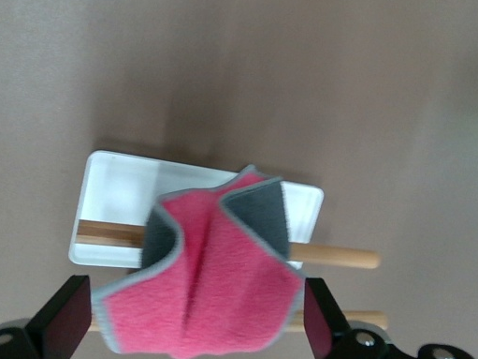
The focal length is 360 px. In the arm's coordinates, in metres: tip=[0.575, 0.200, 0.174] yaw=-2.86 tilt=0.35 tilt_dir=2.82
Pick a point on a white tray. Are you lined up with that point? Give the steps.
White tray: at (117, 191)
Going straight down, the gripper lands at: (176, 225)
Error right in the image ≈ -0.034 m
Error up in the image ≈ -0.023 m (measured in the arm's xy plane; from this camera angle, the point appears above the landing spot)
Image right, in the arm's axes = (cos(yaw), sin(yaw)) = (cos(-2.86), sin(-2.86)) = (-0.961, -0.278)
Image up, in the arm's axes = (-sin(yaw), cos(yaw)) = (0.278, -0.961)
Move = error right × image right + error up × image up = -0.034 × (-0.961, -0.278) + (-0.023) × (0.278, -0.961) = (0.026, 0.032) m
Goal = tip + move = (0.575, 0.200) + (0.026, 0.032) = (0.601, 0.232) m
Distance to move = √(0.026² + 0.032²) = 0.041 m
Lined up (within 0.02 m)? 0.041 ≥ 0.02, so no
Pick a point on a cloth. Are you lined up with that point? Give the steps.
Cloth: at (201, 285)
Going straight down, the gripper lands at: (176, 225)
Error right in the image ≈ 0.011 m
Error up in the image ≈ -0.034 m
Image right, in the arm's axes = (cos(yaw), sin(yaw)) = (cos(-2.86), sin(-2.86)) = (-0.961, -0.278)
Image up, in the arm's axes = (-sin(yaw), cos(yaw)) = (0.278, -0.961)
Move = error right × image right + error up × image up = 0.011 × (-0.961, -0.278) + (-0.034) × (0.278, -0.961) = (-0.020, 0.030) m
Goal = tip + move = (0.575, 0.200) + (-0.020, 0.030) = (0.555, 0.230) m
Distance to move = √((-0.020)² + 0.030²) = 0.036 m
Lined up (within 0.02 m)? 0.036 ≥ 0.02, so no
